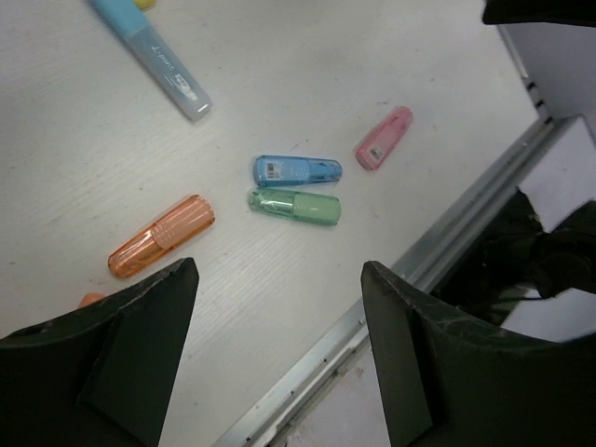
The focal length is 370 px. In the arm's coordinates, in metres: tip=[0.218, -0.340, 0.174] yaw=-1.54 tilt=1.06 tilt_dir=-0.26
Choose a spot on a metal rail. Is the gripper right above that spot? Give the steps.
Metal rail: pixel (446, 236)
Where the gripper would land: (197, 266)
Error right in the image: about 0.278 m
Error up in the image: about 0.032 m
Image right, in the arm's axes = (cos(yaw), sin(yaw)) = (cos(-1.54), sin(-1.54)) = (0.031, -1.000)
Image up, in the arm's axes = (-sin(yaw), cos(yaw)) = (1.000, 0.031)
Move = error right * image right + error up * image up = 0.278 * (0.031, -1.000) + 0.032 * (1.000, 0.031) = (0.041, -0.277) m
New position = tip + move = (0.218, -0.340) + (0.041, -0.277) = (0.259, -0.617) m
Distance to move = sqrt(0.041^2 + (-0.277)^2) = 0.280 m
Lined up (within 0.02 m)? 0.280 >= 0.02, so no
